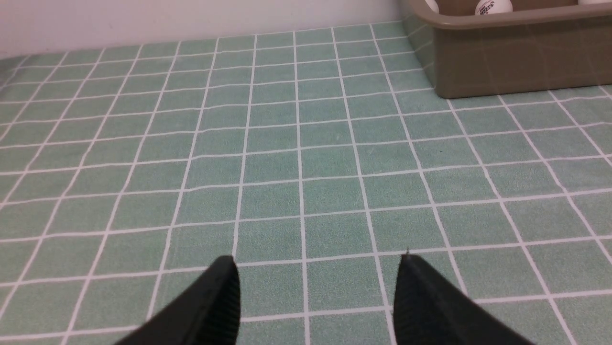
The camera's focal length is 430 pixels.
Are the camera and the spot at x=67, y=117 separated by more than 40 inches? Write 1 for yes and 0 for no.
0

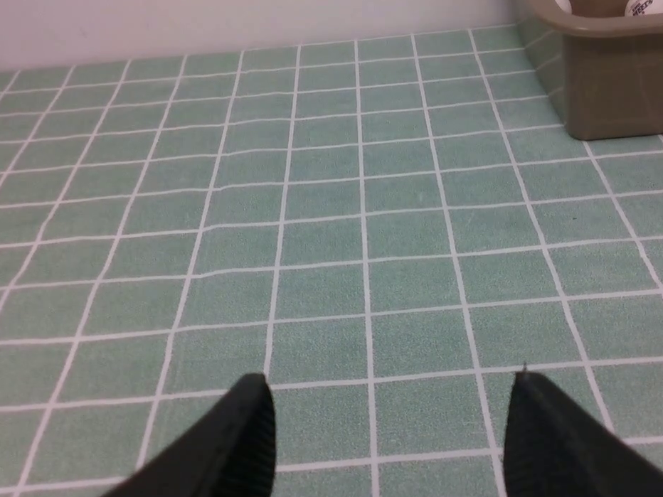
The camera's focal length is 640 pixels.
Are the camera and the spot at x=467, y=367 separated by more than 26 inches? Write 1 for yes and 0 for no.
0

